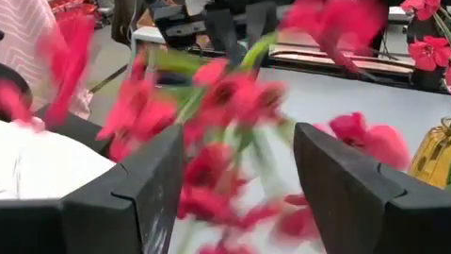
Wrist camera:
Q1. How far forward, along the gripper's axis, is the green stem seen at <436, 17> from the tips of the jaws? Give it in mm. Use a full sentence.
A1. For the fingertips to be even with the green stem seen at <436, 17>, the arm must advance 197 mm.

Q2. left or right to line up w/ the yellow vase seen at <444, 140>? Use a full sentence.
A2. Relative to my fingers, the yellow vase seen at <444, 140> is on my right.

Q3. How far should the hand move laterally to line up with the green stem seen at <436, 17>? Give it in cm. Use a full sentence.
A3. The horizontal offset in the image from the tool tip to the green stem seen at <436, 17> is 20.5 cm to the right.

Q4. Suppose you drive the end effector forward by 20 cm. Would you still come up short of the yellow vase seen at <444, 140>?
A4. Yes

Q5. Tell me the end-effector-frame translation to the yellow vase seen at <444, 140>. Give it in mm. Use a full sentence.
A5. In the tool frame, the offset from the fingertips to the yellow vase seen at <444, 140> is 293 mm to the right, 148 mm down and 246 mm forward.

